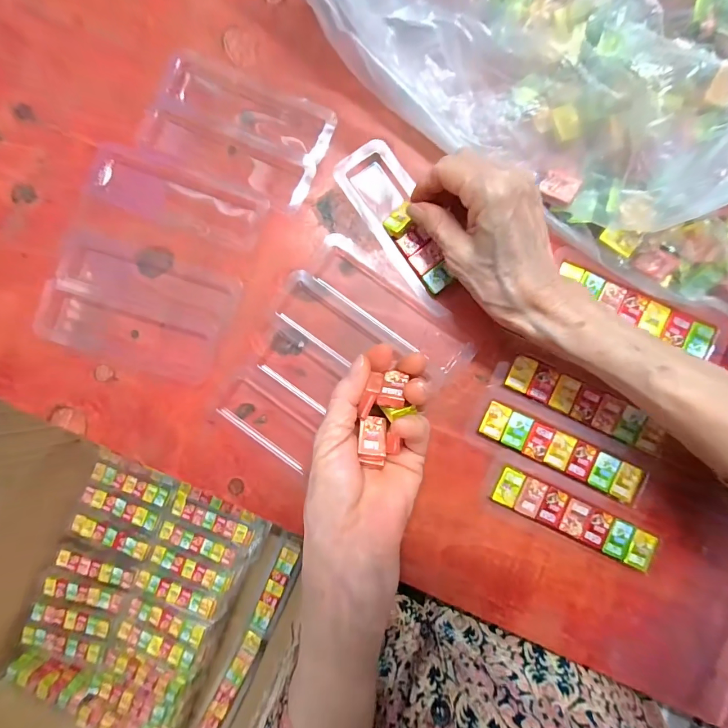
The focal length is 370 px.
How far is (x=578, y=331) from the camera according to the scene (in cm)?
21.3

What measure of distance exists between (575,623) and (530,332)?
22.0 centimetres

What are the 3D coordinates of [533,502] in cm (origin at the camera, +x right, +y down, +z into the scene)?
(12.1, 9.9, 26.7)

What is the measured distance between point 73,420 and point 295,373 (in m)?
0.178

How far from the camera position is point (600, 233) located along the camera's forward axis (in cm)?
26.6

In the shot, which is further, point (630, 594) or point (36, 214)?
point (36, 214)

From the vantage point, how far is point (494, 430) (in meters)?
0.270

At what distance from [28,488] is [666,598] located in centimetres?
71.6

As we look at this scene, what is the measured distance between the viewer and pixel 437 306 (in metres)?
0.280

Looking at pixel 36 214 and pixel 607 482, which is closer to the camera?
pixel 607 482

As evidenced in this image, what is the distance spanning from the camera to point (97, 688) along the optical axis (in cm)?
55.0

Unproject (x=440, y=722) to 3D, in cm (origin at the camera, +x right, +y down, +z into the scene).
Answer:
(5.8, 26.9, 28.0)

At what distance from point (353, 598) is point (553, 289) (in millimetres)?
204

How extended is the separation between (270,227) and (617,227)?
0.829 ft

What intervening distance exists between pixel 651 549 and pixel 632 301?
177mm

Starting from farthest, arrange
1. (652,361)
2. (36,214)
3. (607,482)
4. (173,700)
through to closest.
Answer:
(173,700)
(36,214)
(607,482)
(652,361)

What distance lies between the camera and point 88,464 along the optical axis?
0.591 meters

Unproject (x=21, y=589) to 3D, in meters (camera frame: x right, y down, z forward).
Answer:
(-0.509, 0.336, 0.554)

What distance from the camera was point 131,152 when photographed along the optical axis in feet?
0.956

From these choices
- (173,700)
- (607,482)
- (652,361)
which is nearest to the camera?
(652,361)

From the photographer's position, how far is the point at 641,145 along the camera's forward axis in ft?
0.799

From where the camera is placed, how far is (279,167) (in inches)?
11.51
